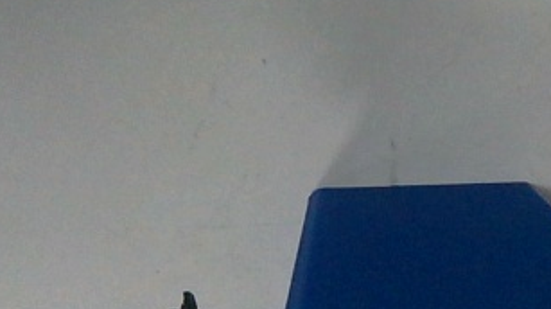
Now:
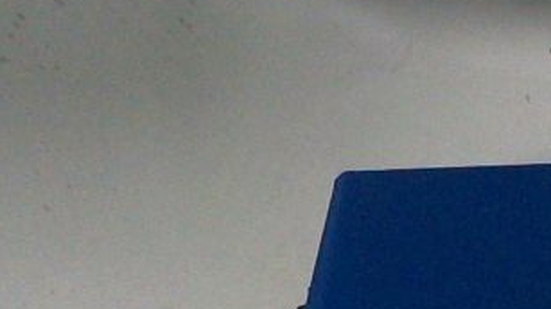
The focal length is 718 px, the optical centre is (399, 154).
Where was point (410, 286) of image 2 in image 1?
on the gripper
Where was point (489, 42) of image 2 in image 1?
out of view
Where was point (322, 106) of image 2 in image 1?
out of view
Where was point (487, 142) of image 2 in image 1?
out of view
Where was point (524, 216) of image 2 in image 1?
on the gripper
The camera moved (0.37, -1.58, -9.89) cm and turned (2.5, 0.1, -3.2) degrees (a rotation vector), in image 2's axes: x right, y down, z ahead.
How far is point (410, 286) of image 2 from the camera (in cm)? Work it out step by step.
Same point in image 1: it moves with the camera, so can't triangulate
Estimated depth ~ 8.0 cm
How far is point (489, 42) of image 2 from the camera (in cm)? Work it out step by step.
Same point in image 1: out of view, so can't triangulate
Estimated depth ~ 23.1 cm
